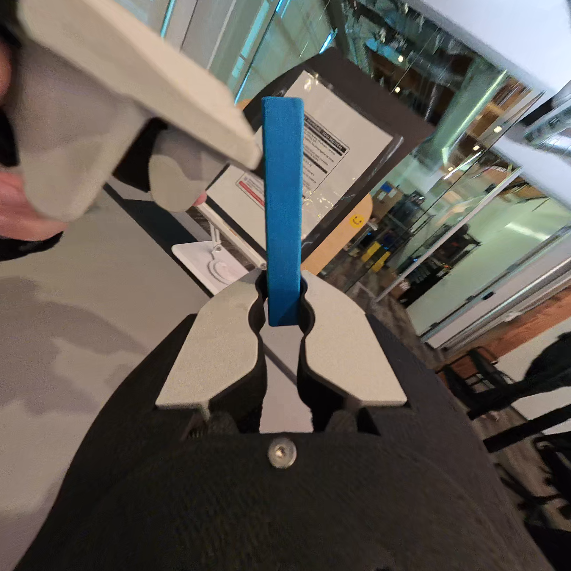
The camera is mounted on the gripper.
how much farther is the spot at (534, 274) compared to the spot at (224, 138)
Round it.

Approx. 120 in.

Are the camera and the spot at (26, 442) separated by more than 5 in? Answer yes or no.

Yes.

Distance of the spot at (261, 0) from the lens? Round it.

Approx. 104 in.

how far is it the spot at (197, 233) to the spot at (26, 442)
Round it.

Approx. 20 in.

How far is the spot at (366, 211) away from the spot at (534, 274)? Round it.

Approx. 161 in.

Is it the case that the spot at (420, 73) lies farther from the camera than the spot at (366, 211)? Answer yes or no.

Yes.

camera to the spot at (197, 233) distance pls
Round it.

Approx. 25 in.

Find the distance between the spot at (224, 138) and the spot at (420, 73). Round it.

Approx. 211 in.

